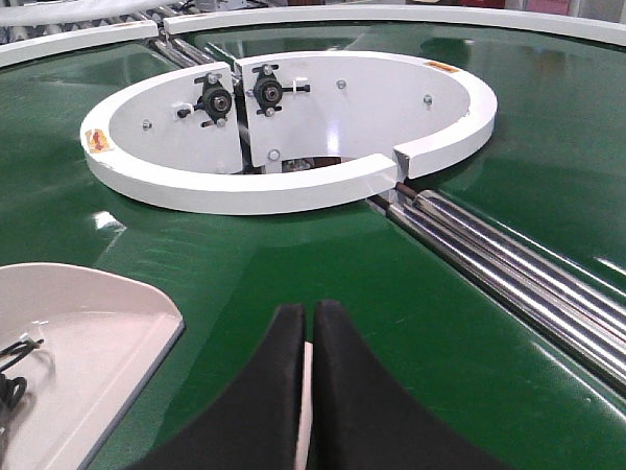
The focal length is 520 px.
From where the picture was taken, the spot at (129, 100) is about 85.8 centimetres away.
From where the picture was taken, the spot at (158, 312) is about 45.1 centimetres away.
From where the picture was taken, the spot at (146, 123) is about 90.8 centimetres away.
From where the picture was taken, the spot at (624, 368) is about 39.9 centimetres away.
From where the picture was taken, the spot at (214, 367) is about 41.2 centimetres away.
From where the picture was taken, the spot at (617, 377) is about 39.4 centimetres away.
